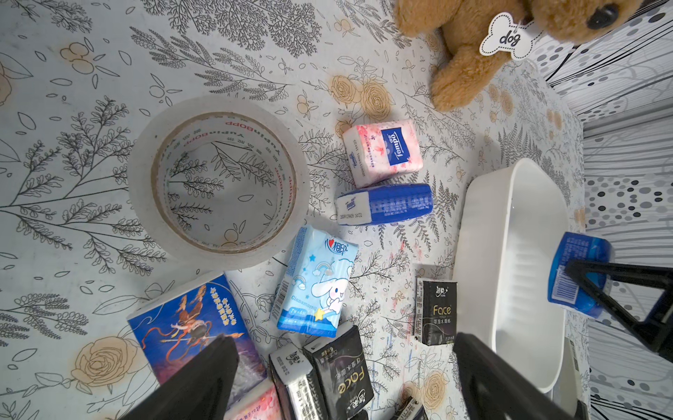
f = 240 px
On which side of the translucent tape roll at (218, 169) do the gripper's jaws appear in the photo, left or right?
right
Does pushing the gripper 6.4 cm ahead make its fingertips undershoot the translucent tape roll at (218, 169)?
yes
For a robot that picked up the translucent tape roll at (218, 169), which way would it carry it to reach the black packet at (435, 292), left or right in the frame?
right
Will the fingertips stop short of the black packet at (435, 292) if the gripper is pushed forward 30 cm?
no
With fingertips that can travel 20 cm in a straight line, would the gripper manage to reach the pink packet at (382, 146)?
yes
